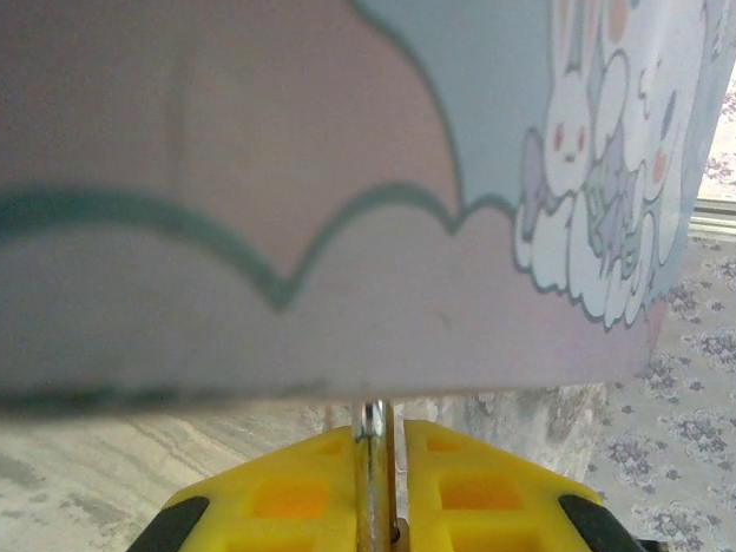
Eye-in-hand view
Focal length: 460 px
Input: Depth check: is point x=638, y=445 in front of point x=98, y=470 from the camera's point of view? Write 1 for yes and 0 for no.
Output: 0
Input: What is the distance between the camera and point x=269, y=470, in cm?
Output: Approx. 7.1 centimetres
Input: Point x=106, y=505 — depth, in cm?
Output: Approx. 9.3 centimetres
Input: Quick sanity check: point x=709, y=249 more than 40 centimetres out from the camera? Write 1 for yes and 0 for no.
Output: 1
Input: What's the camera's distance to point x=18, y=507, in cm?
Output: Approx. 8.1 centimetres
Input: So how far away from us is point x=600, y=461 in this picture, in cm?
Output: Approx. 59.0 centimetres
